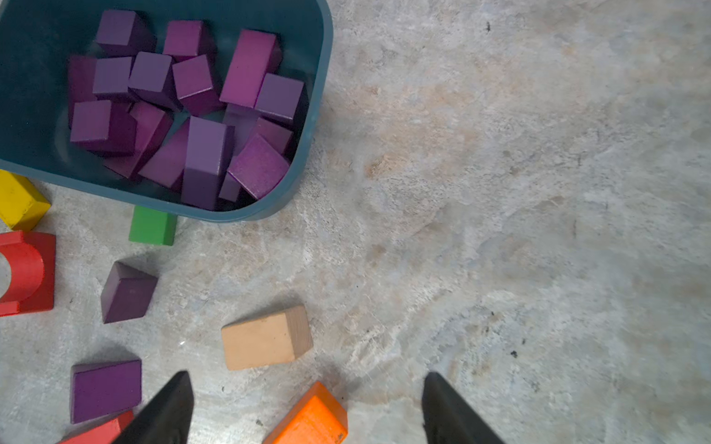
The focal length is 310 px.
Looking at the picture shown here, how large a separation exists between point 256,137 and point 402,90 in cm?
12.3

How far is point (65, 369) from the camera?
0.702ft

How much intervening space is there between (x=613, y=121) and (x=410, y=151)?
0.152 metres

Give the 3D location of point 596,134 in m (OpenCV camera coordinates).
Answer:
(0.178, -0.062, 0.258)

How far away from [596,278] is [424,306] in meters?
0.120

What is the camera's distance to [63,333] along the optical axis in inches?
8.57

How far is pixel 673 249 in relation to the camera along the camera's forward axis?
9.77 inches

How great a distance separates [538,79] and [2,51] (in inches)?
15.63

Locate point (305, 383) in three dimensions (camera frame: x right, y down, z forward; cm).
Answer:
(-3.7, 10.7, 22.2)

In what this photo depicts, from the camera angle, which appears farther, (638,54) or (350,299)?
(638,54)

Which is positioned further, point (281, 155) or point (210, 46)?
point (210, 46)

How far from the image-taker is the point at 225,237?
0.234m

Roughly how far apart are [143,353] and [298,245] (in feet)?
0.461

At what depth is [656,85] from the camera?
0.874 ft

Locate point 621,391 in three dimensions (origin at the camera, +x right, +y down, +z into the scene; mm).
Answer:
(171, 103, 233)

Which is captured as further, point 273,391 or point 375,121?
point 375,121

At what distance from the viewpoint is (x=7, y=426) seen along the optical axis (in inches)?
8.09

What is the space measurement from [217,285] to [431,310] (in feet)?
0.524

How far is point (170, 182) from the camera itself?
0.713 feet

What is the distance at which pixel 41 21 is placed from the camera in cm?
19.8

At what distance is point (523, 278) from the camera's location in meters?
0.240
